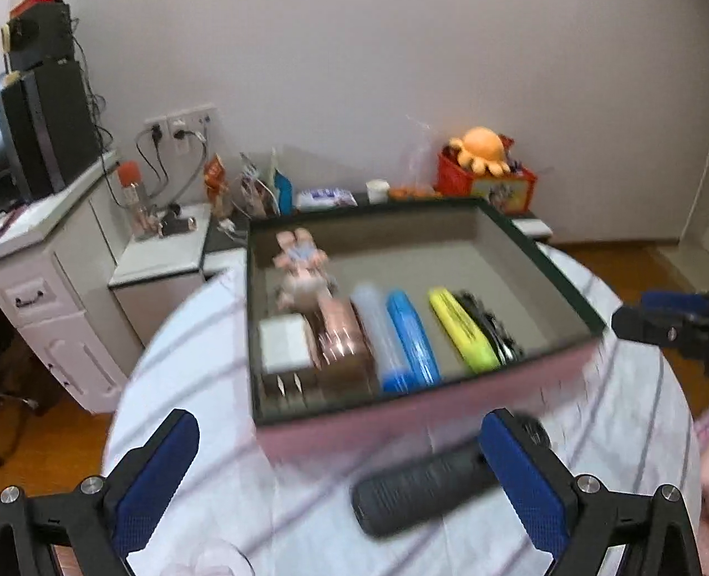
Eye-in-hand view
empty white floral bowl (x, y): no empty white floral bowl in this image
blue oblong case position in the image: (412, 339)
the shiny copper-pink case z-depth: 0.23 metres
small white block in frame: Y
